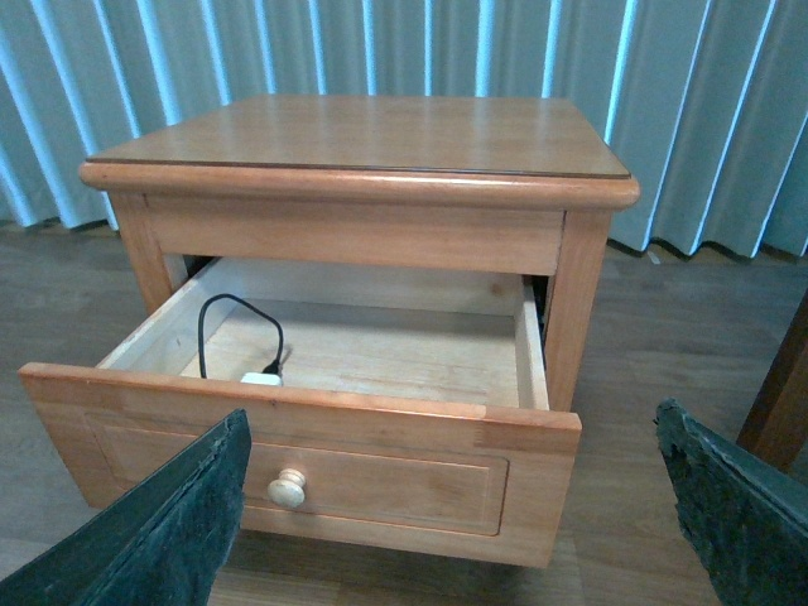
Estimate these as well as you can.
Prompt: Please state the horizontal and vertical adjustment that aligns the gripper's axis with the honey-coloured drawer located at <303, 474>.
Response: 7.8cm to the left and 20.0cm down.

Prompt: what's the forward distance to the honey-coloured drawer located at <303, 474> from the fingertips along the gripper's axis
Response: 16.5cm.

